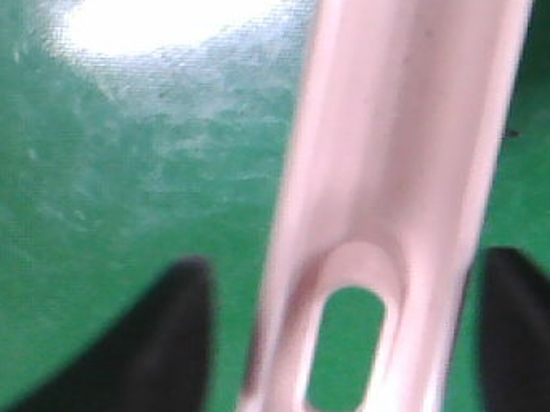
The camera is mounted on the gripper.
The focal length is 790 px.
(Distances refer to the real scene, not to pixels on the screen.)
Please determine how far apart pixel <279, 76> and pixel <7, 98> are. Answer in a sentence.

The segment joining pixel <279, 76> and pixel <7, 98> has a length of 72 mm.

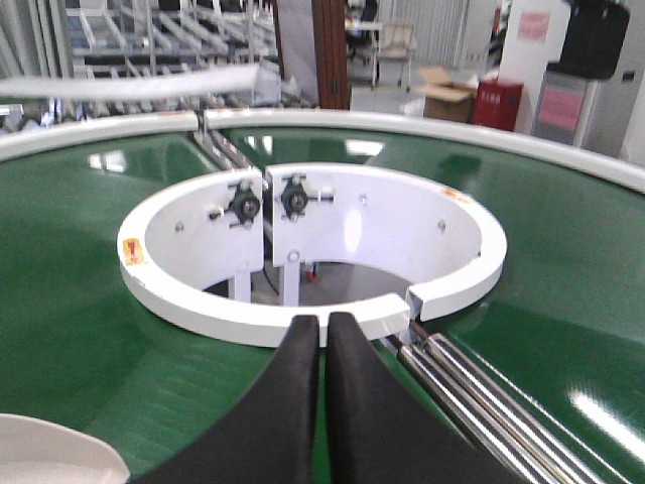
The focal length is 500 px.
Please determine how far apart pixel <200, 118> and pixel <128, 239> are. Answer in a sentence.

The segment joining pixel <200, 118> and pixel <128, 239> has a length of 807 mm.

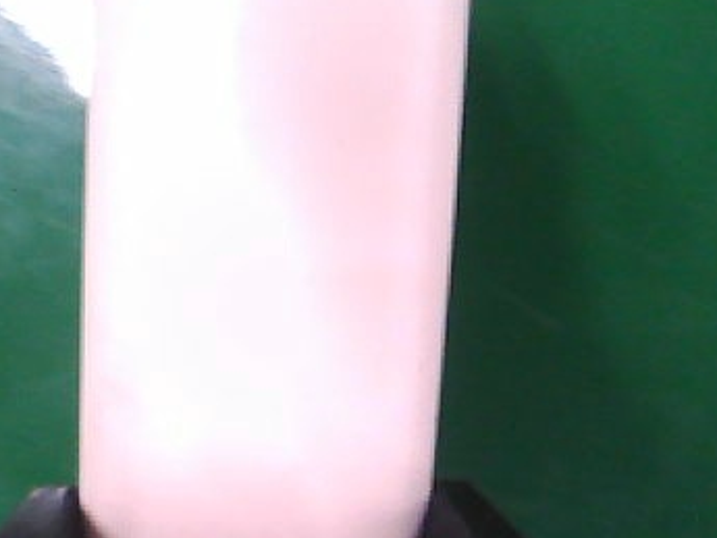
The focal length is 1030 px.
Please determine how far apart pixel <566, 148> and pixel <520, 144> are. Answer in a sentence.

The segment joining pixel <566, 148> and pixel <520, 144> has a length of 9 mm.

